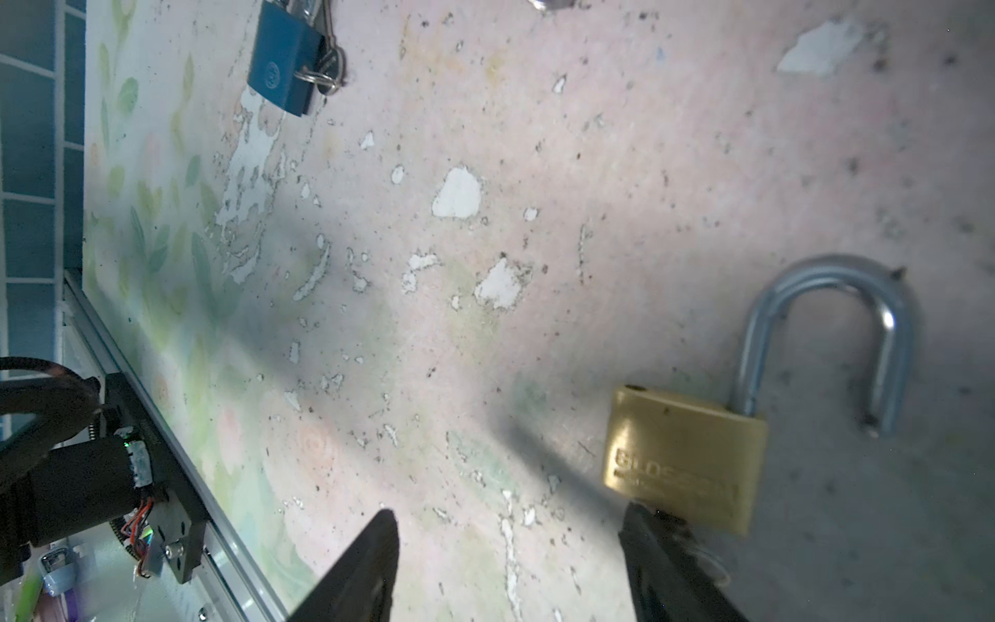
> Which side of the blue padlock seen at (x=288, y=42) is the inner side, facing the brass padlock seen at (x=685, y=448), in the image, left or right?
right
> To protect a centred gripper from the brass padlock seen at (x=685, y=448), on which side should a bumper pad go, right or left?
right
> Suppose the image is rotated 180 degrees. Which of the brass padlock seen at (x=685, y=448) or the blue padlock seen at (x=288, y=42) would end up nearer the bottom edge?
the blue padlock
